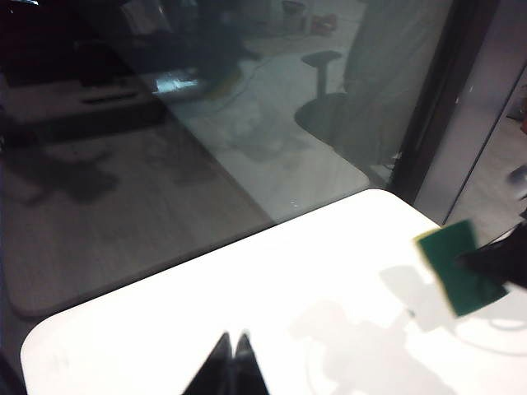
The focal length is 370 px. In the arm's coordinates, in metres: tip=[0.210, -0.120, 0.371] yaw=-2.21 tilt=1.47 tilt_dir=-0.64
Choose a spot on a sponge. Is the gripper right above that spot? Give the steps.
Sponge: pixel (459, 265)
Where the gripper would land: below the image
Error right in the image ≈ 0.240 m
Error up in the image ≈ 0.274 m
Image right, in the arm's axes = (cos(yaw), sin(yaw)) = (cos(-2.21), sin(-2.21)) = (-0.597, -0.803)
Image up, in the arm's axes = (-sin(yaw), cos(yaw)) = (0.803, -0.597)
Move = error right * image right + error up * image up = 0.240 * (-0.597, -0.803) + 0.274 * (0.803, -0.597) = (0.077, -0.356) m
Goal = tip + move = (0.210, -0.120) + (0.077, -0.356) = (0.287, -0.476) m
Distance to move = sqrt(0.077^2 + (-0.356)^2) = 0.364 m
Lined up (within 0.02 m)? 0.364 >= 0.02, so no
